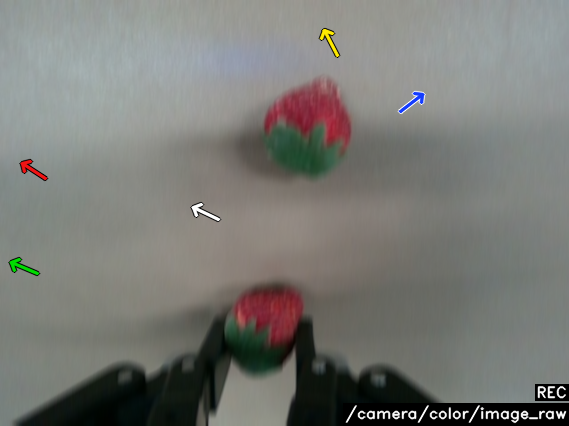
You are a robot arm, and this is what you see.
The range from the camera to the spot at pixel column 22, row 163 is 139 millimetres.
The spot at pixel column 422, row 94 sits 141 millimetres from the camera.
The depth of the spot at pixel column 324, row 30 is 132 millimetres.
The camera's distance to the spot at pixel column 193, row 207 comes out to 149 millimetres.
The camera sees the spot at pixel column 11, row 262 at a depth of 150 millimetres.
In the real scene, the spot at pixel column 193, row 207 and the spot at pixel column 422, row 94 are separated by 107 millimetres, point to point.
